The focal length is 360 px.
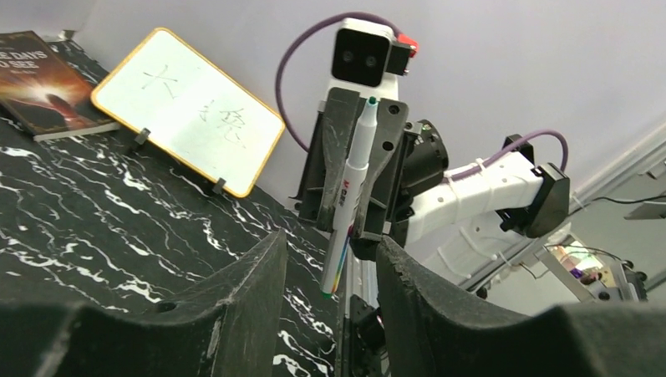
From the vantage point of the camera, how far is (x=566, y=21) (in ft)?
2.22

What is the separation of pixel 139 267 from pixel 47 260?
0.10 m

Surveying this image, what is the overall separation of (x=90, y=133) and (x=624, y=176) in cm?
102.1

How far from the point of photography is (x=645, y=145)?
0.75 metres

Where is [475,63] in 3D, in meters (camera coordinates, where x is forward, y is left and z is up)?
(0.718, -0.284, 0.248)

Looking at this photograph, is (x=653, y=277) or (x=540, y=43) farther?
(x=653, y=277)

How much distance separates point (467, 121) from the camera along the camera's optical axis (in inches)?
30.03

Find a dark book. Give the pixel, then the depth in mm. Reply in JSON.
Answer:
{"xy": [36, 84], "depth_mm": 532}

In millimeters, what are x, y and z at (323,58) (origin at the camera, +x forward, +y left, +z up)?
(734, 18, 261)

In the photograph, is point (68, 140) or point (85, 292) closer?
point (85, 292)

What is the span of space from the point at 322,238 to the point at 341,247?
65.7cm

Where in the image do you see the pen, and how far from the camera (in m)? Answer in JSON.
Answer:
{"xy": [354, 185], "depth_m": 0.158}

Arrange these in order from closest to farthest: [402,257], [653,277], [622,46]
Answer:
[402,257]
[622,46]
[653,277]

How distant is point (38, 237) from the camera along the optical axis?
1.264 feet

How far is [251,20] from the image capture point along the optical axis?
0.71 meters

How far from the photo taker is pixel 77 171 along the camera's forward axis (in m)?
0.49

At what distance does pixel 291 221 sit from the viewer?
0.79 meters

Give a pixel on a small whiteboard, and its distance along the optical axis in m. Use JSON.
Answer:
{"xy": [186, 109], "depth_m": 0.654}

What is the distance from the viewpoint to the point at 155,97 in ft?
2.06
